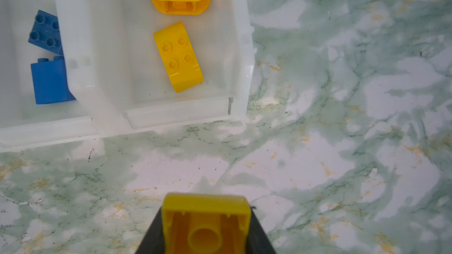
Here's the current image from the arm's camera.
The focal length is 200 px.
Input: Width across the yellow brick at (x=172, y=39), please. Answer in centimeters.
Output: 3.1 centimeters, roughly.
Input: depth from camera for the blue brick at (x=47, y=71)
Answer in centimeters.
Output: It's 19.6 centimeters away.
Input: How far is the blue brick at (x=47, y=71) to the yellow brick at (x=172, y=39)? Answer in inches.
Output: It's about 5.0 inches.
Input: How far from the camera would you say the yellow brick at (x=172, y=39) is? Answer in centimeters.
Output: That's 19.4 centimeters.
